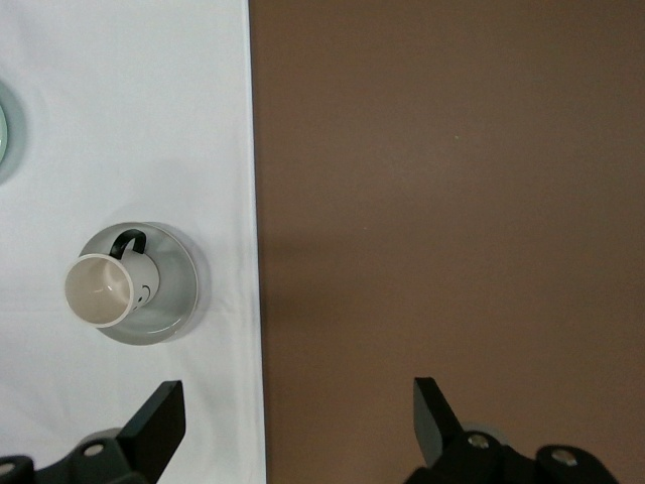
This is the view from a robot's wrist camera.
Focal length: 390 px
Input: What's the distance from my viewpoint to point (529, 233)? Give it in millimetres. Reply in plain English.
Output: From where the picture was taken, point (529, 233) is about 544 mm away.
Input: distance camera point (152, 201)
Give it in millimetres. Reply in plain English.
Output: The depth of point (152, 201) is 562 mm.
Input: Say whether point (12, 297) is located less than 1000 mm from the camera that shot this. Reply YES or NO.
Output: YES
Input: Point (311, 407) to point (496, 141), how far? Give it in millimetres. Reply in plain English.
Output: Measured in 3D, the distance from point (311, 407) to point (496, 141) is 468 mm.
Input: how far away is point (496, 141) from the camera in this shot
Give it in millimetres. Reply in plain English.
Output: The depth at point (496, 141) is 532 mm.
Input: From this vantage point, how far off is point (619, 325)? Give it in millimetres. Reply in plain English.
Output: The depth of point (619, 325) is 553 mm.
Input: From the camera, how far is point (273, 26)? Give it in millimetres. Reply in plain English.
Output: The depth of point (273, 26) is 527 mm.
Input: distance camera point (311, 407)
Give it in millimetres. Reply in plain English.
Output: Along the camera's viewing axis, point (311, 407) is 589 mm out.
